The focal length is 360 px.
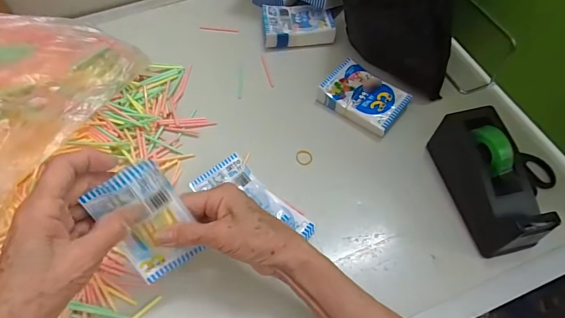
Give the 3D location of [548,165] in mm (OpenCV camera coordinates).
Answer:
(321, 8, 437)

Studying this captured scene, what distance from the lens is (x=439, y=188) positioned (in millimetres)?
424

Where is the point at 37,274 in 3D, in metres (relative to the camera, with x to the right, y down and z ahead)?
(-0.149, 0.070, 0.220)

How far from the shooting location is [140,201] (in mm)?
292

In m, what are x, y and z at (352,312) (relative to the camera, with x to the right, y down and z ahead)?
(0.058, 0.127, 0.297)

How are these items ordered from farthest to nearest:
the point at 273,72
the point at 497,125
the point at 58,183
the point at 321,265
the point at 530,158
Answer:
the point at 273,72
the point at 530,158
the point at 497,125
the point at 321,265
the point at 58,183

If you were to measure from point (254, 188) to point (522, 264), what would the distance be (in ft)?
0.995

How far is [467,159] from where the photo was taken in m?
0.391

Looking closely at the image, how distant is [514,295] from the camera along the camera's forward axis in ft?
1.224

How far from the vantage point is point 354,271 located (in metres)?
0.394

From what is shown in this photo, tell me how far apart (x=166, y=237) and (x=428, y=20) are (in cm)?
37.9

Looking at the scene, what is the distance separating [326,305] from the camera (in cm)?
30.3

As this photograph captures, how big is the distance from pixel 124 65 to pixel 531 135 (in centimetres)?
52.9

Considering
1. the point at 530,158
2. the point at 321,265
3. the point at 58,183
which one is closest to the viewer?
the point at 58,183

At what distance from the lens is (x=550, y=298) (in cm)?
102.9

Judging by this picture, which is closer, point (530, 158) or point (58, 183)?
point (58, 183)

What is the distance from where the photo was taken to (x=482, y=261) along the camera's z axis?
391 millimetres

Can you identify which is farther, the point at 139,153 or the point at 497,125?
the point at 139,153

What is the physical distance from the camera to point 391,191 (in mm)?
434

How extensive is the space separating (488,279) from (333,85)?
290 millimetres

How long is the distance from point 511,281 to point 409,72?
0.281 meters

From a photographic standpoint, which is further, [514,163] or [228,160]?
[228,160]

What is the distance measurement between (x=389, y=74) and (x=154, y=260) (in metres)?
0.392
